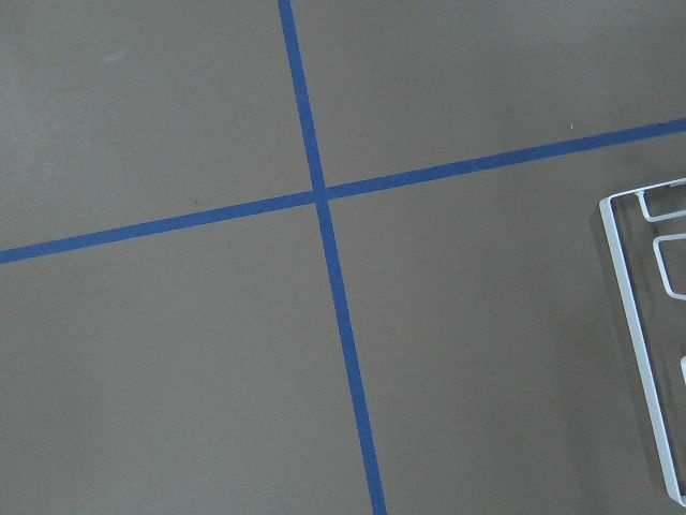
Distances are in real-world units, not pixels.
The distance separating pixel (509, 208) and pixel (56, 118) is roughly 370 millimetres.
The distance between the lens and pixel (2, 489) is 390 millimetres.
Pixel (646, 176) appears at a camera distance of 380 millimetres.
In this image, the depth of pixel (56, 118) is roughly 404 millimetres.
